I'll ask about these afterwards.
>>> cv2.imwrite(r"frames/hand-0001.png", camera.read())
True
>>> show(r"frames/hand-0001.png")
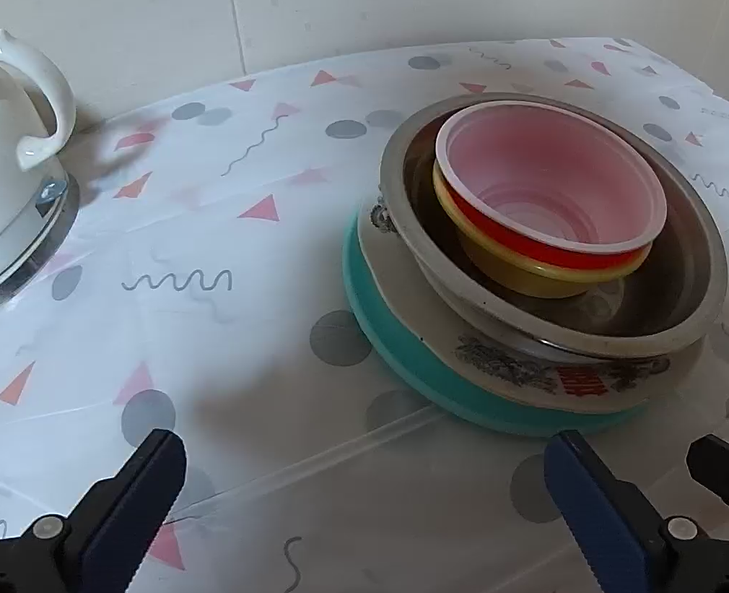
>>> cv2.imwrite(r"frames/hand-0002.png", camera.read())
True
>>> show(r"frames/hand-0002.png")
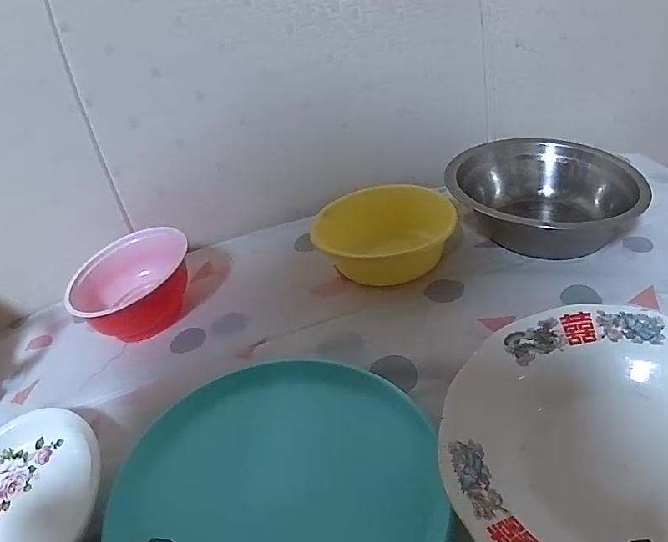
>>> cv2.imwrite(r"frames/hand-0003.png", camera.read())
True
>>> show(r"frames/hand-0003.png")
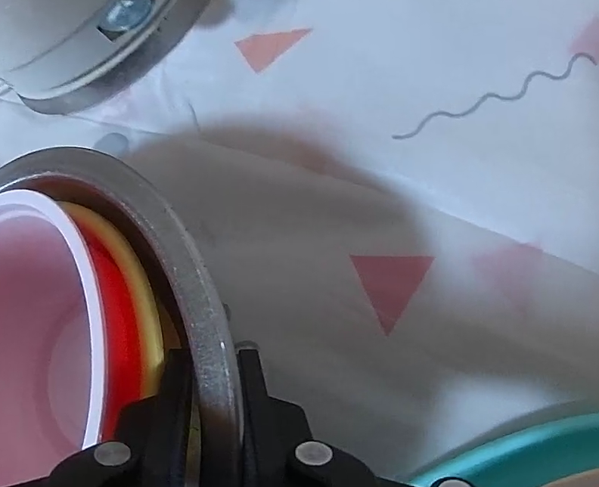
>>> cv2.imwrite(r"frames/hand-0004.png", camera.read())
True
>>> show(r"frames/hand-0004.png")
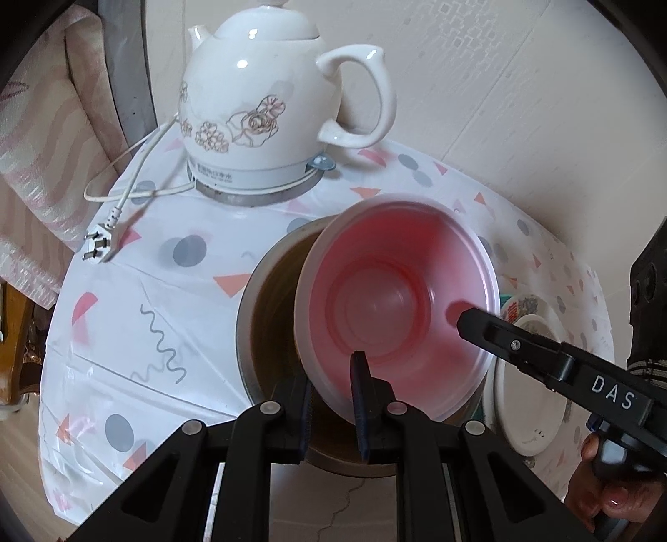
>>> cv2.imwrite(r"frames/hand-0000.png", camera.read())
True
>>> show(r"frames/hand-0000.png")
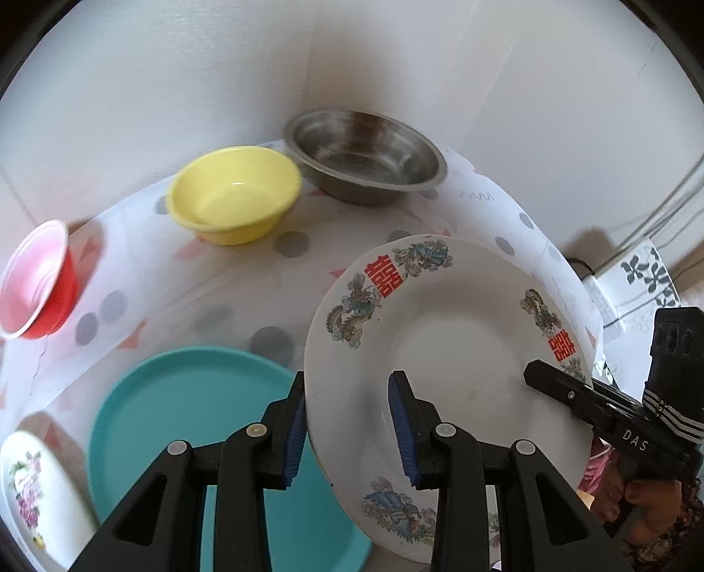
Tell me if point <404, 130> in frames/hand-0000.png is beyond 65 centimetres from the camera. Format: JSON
{"answer": false}
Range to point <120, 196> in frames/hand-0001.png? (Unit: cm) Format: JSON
{"answer_cm": 28.6}
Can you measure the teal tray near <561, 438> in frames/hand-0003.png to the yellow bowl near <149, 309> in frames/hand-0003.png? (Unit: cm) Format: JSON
{"answer_cm": 11.9}
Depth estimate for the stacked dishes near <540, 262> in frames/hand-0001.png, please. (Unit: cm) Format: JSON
{"answer_cm": 17.2}
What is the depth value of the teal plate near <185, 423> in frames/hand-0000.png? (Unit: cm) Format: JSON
{"answer_cm": 14.6}
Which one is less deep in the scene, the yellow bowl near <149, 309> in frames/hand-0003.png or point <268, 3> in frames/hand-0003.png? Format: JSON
{"answer": "yellow bowl near <149, 309> in frames/hand-0003.png"}
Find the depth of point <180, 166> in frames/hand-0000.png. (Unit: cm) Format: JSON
{"answer_cm": 25.5}
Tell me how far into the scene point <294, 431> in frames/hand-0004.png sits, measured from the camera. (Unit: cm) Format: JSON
{"answer_cm": 7.3}
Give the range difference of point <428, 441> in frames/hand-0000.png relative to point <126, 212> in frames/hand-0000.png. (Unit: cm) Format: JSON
{"answer_cm": -13.7}
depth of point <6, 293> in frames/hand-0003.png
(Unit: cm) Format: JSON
{"answer_cm": 15.5}
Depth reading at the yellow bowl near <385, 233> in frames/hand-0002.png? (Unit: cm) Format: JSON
{"answer_cm": 46.0}
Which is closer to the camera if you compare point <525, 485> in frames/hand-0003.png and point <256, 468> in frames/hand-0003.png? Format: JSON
{"answer": "point <256, 468> in frames/hand-0003.png"}
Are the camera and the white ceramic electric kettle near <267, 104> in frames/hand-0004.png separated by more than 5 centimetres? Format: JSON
{"answer": true}
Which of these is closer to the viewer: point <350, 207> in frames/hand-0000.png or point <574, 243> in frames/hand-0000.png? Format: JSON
{"answer": "point <350, 207> in frames/hand-0000.png"}
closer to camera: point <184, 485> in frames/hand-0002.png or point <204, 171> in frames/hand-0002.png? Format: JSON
{"answer": "point <184, 485> in frames/hand-0002.png"}
